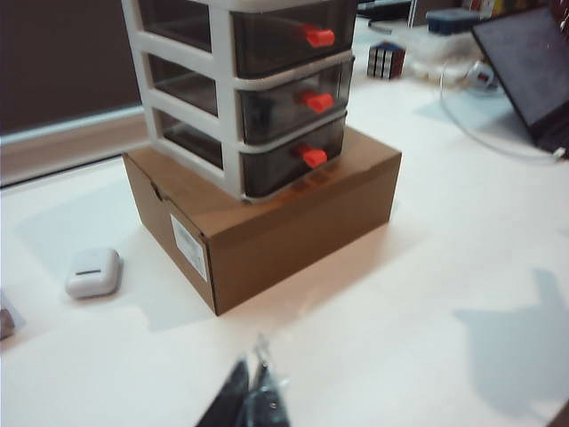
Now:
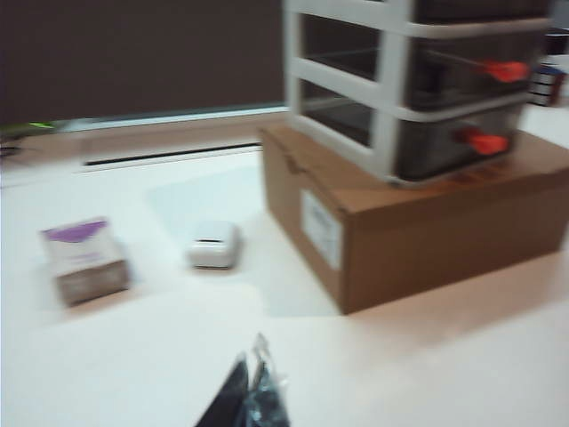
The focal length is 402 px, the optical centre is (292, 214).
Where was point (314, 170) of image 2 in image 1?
[177, 196]
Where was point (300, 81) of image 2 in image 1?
[155, 110]
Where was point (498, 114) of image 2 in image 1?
[322, 131]
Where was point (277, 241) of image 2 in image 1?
[157, 257]
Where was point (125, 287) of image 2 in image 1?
[10, 333]
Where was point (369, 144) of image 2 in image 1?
[223, 168]
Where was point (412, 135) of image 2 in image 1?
[254, 162]
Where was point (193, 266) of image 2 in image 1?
[77, 298]
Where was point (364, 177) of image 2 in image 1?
[221, 198]
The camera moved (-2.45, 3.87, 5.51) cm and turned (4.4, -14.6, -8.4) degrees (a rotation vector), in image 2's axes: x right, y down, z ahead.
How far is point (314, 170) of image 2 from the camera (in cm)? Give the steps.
Match in image 1: (177, 196)
Lens distortion: small
With the camera's turn undone = (177, 196) rotated by (-4.4, 14.6, 8.4) degrees = (284, 218)
Parallax in y = 218 - 170 = 48 px
Pixels from centre = 218 - 214 = 4 px
Depth = (focal length × move down - pixels from centre × move ahead) / parallax = (402 × 3.87 - 4 × 5.51) / 48 = (1555.74 - 22.04) / 48 = 1533.7 / 48 = 32.0 cm
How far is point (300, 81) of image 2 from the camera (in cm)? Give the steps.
Match in image 1: (155, 110)
Lens distortion: small
With the camera's turn undone = (155, 110) rotated by (-4.4, 14.6, 8.4) degrees = (277, 136)
Parallax in y = 136 - 81 = 55 px
Pixels from centre = 136 - 214 = -78 px
Depth = (focal length × move down - pixels from centre × move ahead) / parallax = (402 × 3.87 - (-78) × 5.51) / 55 = (1555.74 - (-429.78)) / 55 = 1985.52 / 55 = 36.1 cm
